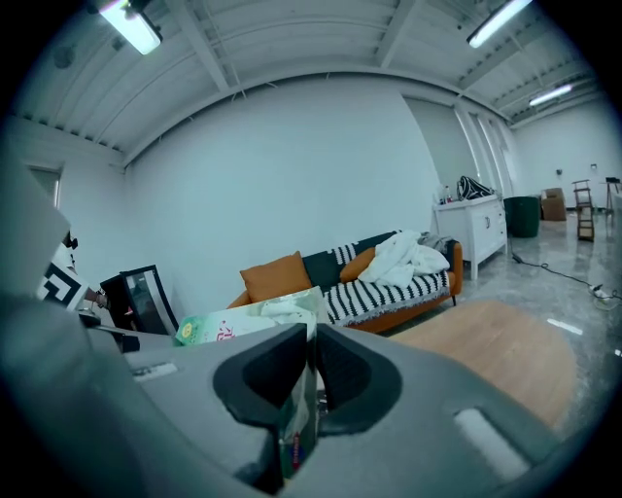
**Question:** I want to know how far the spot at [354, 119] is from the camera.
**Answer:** 122.8 cm.

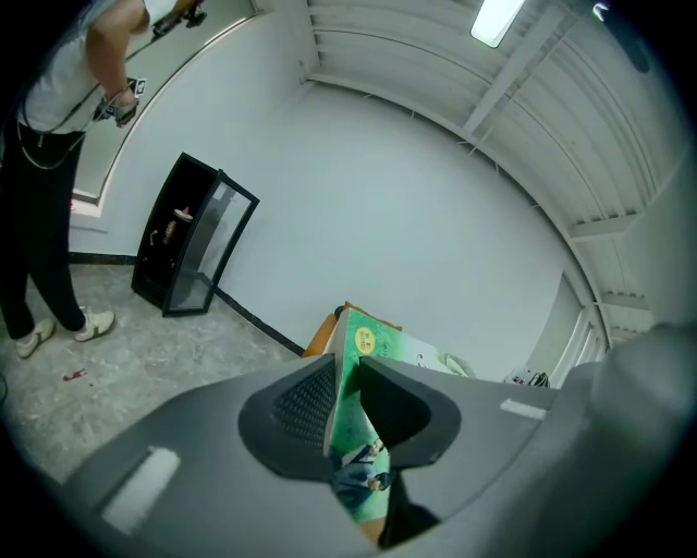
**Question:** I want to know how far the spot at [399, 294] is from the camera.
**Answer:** 129.9 cm.

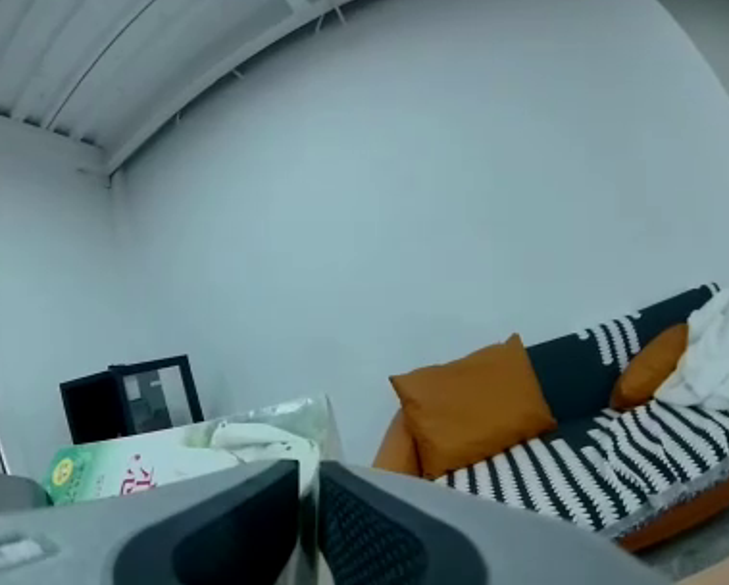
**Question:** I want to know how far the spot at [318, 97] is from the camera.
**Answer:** 140.4 cm.

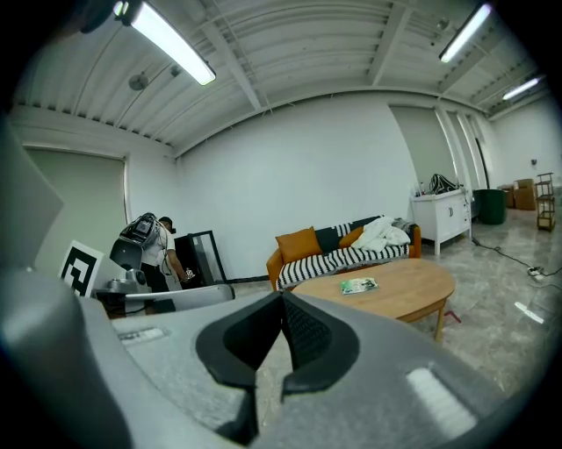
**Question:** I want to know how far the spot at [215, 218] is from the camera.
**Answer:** 211.2 cm.

